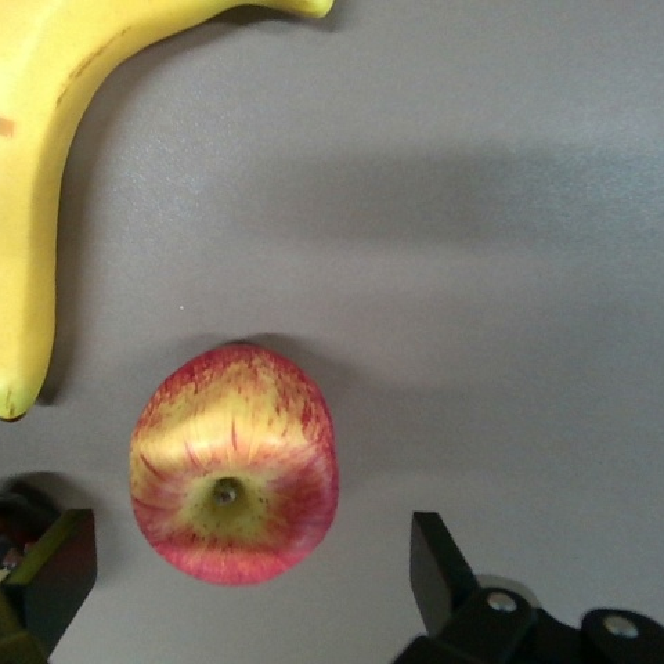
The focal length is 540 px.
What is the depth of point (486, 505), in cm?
22.6
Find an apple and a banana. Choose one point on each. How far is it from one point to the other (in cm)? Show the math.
Apple: at (231, 457), depth ~ 15.3 cm
Banana: at (35, 58), depth ~ 15.5 cm
Offset in the image plane ~ 12.9 cm
Depth offset = 15.5 - 15.3 = 0.2 cm
Distance = sqrt(offset in the image plane**2 + depth offset**2) = sqrt(12.9**2 + 0.2**2) = 12.9 cm
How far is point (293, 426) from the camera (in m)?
0.158
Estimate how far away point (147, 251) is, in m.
0.204
